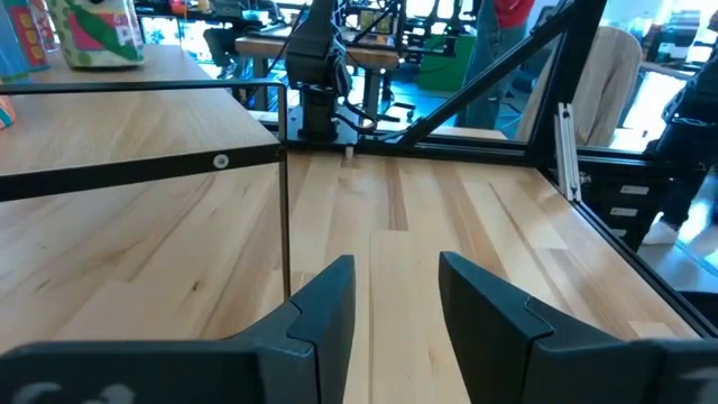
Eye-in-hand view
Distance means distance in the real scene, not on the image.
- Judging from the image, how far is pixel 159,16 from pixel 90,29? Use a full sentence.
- The vector from pixel 159,16 to pixel 90,29 has a length of 144.8 inches.
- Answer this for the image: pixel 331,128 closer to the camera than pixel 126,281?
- no
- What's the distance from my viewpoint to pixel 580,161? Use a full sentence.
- Pixel 580,161 lies at roughly 23.2 inches from the camera.
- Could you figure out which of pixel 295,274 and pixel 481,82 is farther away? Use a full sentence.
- Between pixel 295,274 and pixel 481,82, the object deeper in the scene is pixel 481,82.
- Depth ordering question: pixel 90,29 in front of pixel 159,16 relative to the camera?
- yes
